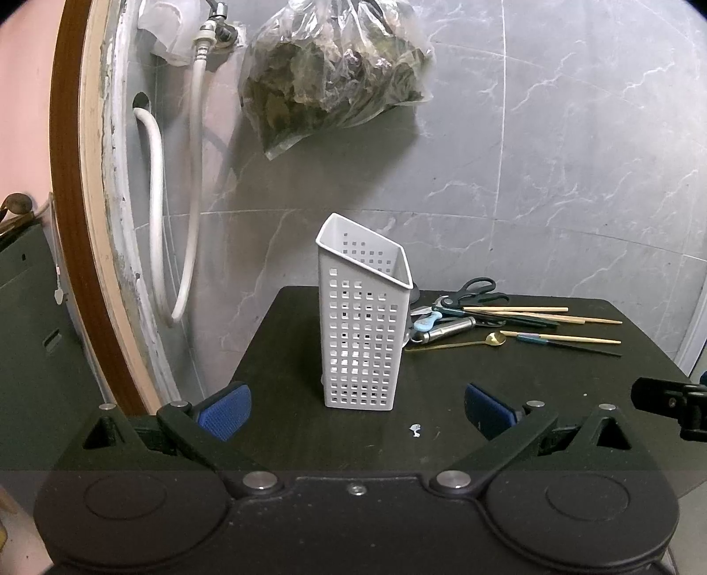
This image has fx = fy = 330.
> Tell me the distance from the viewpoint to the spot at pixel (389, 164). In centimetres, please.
about 49.7 cm
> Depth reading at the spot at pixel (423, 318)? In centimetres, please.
about 45.7 cm
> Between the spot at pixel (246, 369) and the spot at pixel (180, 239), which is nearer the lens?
the spot at pixel (246, 369)
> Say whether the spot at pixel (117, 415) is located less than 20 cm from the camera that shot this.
yep
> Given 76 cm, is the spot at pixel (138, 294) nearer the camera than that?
yep
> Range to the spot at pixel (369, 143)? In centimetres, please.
about 48.2 cm
